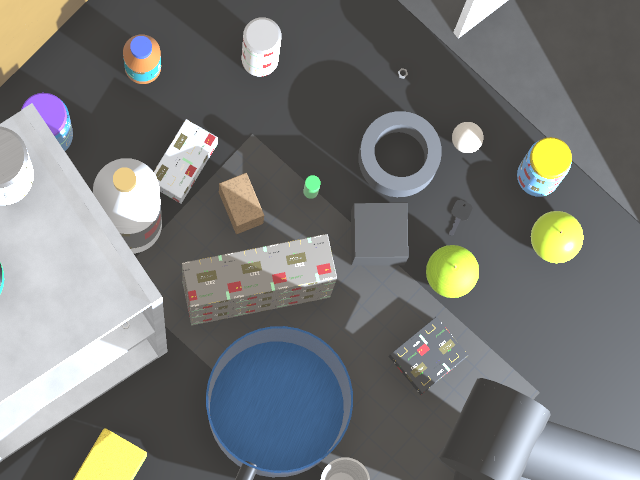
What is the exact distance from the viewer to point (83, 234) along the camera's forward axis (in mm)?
2829

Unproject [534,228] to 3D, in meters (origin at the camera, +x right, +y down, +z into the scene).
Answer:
(0.303, -0.016, 3.331)

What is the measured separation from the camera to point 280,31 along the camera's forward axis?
128.97 inches

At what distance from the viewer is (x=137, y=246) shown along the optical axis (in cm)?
329.2

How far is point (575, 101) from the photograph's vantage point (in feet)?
13.970

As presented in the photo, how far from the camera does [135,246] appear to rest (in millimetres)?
3288

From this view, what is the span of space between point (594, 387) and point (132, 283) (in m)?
0.819

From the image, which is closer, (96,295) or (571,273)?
(96,295)

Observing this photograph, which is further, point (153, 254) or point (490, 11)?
point (490, 11)

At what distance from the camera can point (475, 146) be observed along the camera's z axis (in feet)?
11.020

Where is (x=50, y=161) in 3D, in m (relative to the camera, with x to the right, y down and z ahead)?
(-0.325, -0.095, 2.843)

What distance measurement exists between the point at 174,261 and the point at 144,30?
1.117 feet

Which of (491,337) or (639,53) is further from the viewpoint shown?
(639,53)

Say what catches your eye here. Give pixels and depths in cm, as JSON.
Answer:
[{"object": "bottle", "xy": [142, 59], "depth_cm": 329.4}, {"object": "box", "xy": [184, 160], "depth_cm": 332.9}]

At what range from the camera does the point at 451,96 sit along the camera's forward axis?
3407mm

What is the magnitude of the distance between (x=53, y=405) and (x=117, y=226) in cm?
30.2

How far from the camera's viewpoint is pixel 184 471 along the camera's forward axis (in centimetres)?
329.2

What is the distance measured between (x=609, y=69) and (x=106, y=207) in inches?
56.94
